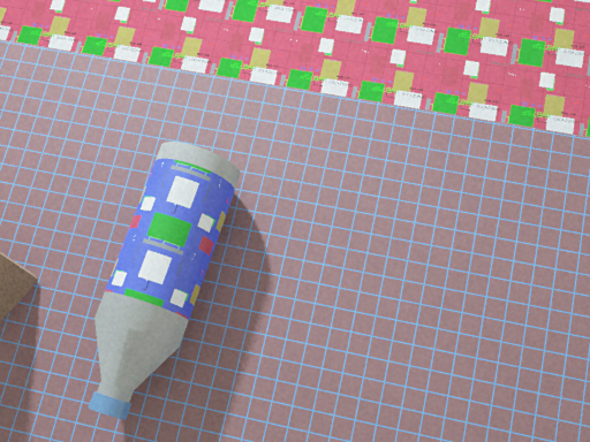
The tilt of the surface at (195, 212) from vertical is 55°.
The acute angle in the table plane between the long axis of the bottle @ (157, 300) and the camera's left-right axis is 72°.
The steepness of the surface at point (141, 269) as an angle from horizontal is 5°.
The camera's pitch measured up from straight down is 18°.
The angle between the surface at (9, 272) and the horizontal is 73°.
